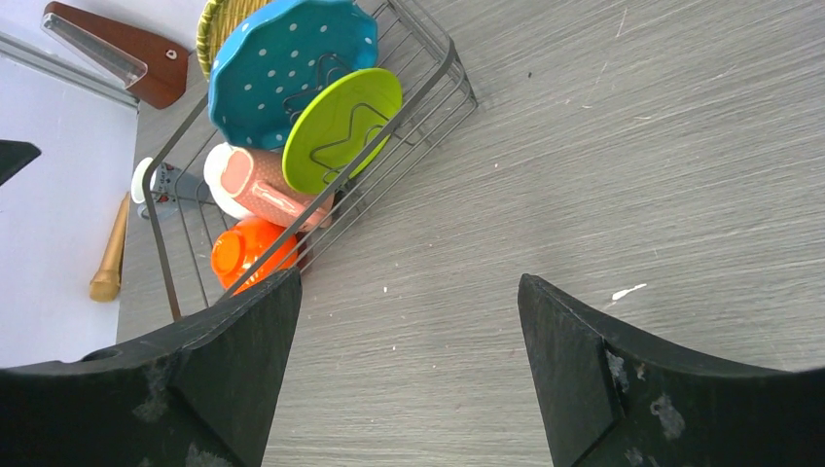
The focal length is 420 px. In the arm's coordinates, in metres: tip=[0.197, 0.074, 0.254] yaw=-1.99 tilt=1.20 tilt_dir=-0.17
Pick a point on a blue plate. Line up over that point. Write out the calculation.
Blue plate: at (304, 41)
Spot straight below the gripper: (569, 315)
Gap right in the image ≈ -0.195 m
Gap up in the image ≈ 0.261 m
Image right, in the arm's axes = (cos(yaw), sin(yaw)) = (cos(-1.99), sin(-1.99)) = (-0.407, -0.913)
Image up, in the arm's axes = (-sin(yaw), cos(yaw)) = (0.913, -0.407)
Move = gap right × image right + gap up × image up = -0.195 × (-0.407, -0.913) + 0.261 × (0.913, -0.407) = (0.318, 0.072) m
New position = tip + move = (0.197, 0.074) + (0.318, 0.072) = (0.515, 0.146) m
Length of the move = √(0.318² + 0.072²) = 0.326 m
Lined up to begin with (within 0.02 m)? 0.326 ≥ 0.02, so no
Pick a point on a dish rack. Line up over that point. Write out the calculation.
Dish rack: at (416, 48)
Spot straight below the gripper: (569, 315)
Gap right in the image ≈ -0.144 m
Gap up in the image ≈ 0.313 m
Image right, in the arm's axes = (cos(yaw), sin(yaw)) = (cos(-1.99), sin(-1.99)) = (-0.407, -0.913)
Image up, in the arm's axes = (-sin(yaw), cos(yaw)) = (0.913, -0.407)
Move = gap right × image right + gap up × image up = -0.144 × (-0.407, -0.913) + 0.313 × (0.913, -0.407) = (0.344, 0.004) m
New position = tip + move = (0.197, 0.074) + (0.344, 0.004) = (0.541, 0.078) m
Length of the move = √(0.344² + 0.004²) = 0.344 m
Lined up to begin with (within 0.02 m)? 0.344 ≥ 0.02, so no
